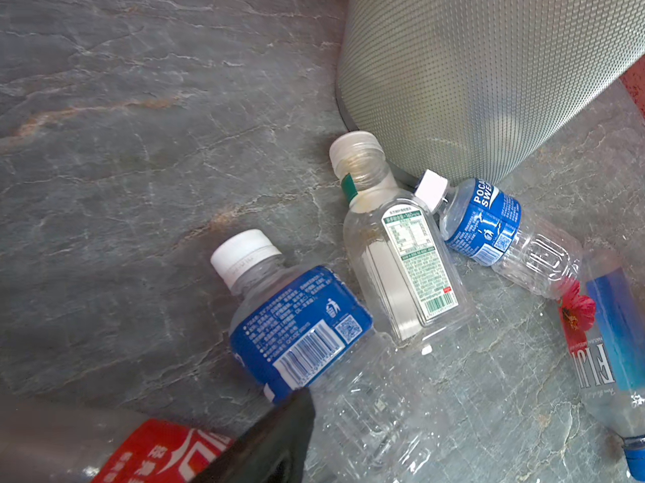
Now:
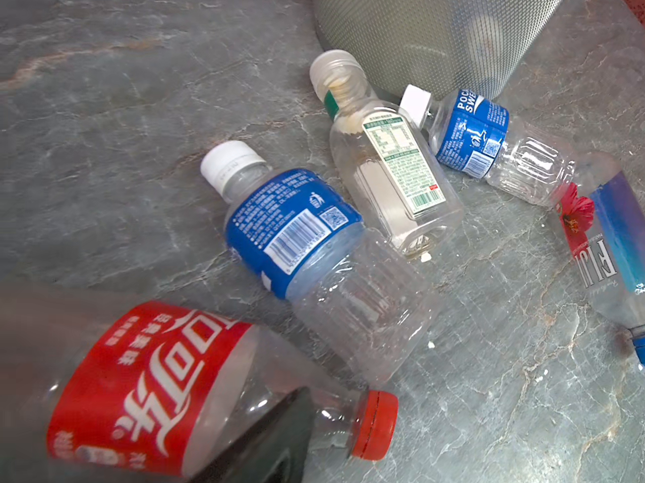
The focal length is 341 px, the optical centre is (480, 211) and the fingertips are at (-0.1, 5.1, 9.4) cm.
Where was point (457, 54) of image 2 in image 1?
[475, 144]
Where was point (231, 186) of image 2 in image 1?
[241, 280]
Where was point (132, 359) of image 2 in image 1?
out of view
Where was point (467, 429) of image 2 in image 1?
out of view
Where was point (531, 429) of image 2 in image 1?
out of view
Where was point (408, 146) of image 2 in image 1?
[425, 243]
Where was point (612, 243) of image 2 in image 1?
[611, 349]
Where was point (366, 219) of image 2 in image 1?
[376, 319]
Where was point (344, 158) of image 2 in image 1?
[354, 237]
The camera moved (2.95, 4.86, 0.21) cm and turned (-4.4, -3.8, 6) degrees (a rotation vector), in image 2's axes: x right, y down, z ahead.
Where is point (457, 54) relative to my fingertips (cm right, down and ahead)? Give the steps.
In image 1: (475, 144)
Lens distortion: small, but non-square pixels can throw off triangulation
Depth by eye: about 27.8 cm
Right of the camera: about -1.9 cm
Down from the camera: about -12.0 cm
Offset = (right, down, depth) - fingertips = (-1.9, -12.0, 27.8) - (-0.1, 5.1, 9.4) = (-1.8, -17.1, 18.4) cm
Between the fingers? no
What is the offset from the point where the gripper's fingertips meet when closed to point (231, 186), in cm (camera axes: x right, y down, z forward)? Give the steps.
In image 1: (241, 280)
Lens distortion: small
Without the rotation = (241, 280) rotated by (4.4, 3.8, -6) degrees = (283, 273)
Disparity in y = 273 - 186 = 87 px
Pixels from centre = 273 - 211 = 62 px
Depth = (focal length * move down - pixels from centre * move ahead) / disparity = (341 * 4.86 - 62 * 0.21) / 87 = (1657.26 - 13.02) / 87 = 1644.24 / 87 = 18.9 cm
Right of the camera = (x - centre x) * depth / focal length = (231 - 480) * 18.9 / 341 = -13.8 cm
Down from the camera = (y - centre y) * depth / focal length = (186 - 211) * 18.9 / 341 = -1.4 cm
Offset = (right, down, depth) - fingertips = (-13.8, -1.4, 18.9) - (-0.1, 5.1, 9.4) = (-13.7, -6.5, 9.5) cm
Between the fingers? no
